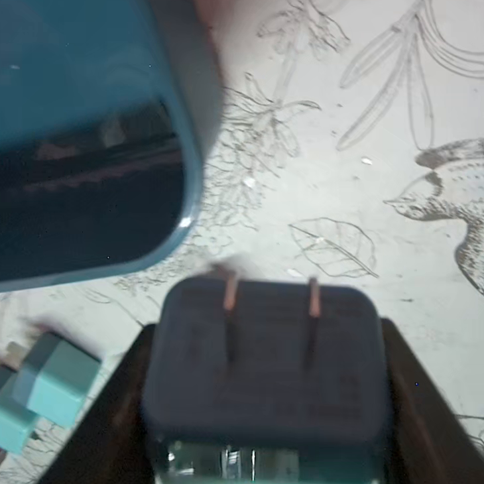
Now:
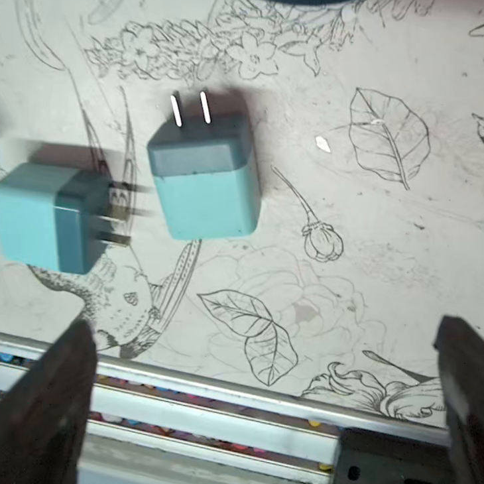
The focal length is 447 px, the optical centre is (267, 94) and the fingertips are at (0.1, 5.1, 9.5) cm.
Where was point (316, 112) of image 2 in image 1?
[274, 253]
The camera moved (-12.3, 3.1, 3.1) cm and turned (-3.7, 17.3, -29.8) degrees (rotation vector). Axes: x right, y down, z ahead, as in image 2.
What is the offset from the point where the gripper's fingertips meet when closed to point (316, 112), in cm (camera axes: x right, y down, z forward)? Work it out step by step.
Match in image 1: (274, 253)
Lens distortion: small
Corrected for the turn = (274, 253) rotated by (3.7, -17.3, 29.8) degrees = (64, 178)
Parallax in x = 64 - 316 = -252 px
Pixels from centre = 64 - 267 = -203 px
Depth = (focal length * move right - pixels from centre * move ahead) / parallax = (447 * (-12.3) - (-203) * 3.1) / (-252) = (-5498.1 - (-629.3)) / (-252) = -4868.8 / (-252) = 19.3 cm
Right of the camera = (x - centre x) * depth / focal length = (316 - 267) * 19.3 / 447 = 2.1 cm
Down from the camera = (y - centre y) * depth / focal length = (112 - 94) * 19.3 / 447 = 0.8 cm
Offset = (right, down, depth) - fingertips = (2.1, 0.8, 19.3) - (0.1, 5.1, 9.5) = (2.0, -4.3, 9.8) cm
Between the fingers? no
